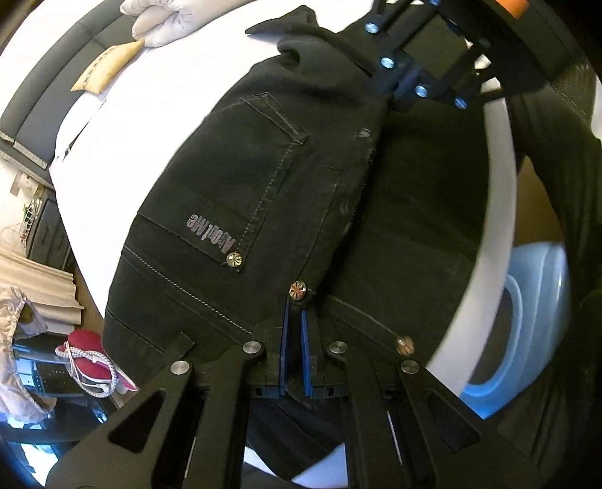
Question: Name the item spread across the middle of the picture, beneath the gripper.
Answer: a black garment

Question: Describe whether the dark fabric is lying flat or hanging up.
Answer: It is lying spread out on a white surface.

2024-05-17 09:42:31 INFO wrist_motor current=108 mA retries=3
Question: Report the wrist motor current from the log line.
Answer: 108 mA

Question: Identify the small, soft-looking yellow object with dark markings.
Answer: a small yellow cushion or pouch

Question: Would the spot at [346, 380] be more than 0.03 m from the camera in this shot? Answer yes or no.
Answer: Yes.

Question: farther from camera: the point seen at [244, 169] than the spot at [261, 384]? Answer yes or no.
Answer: Yes.

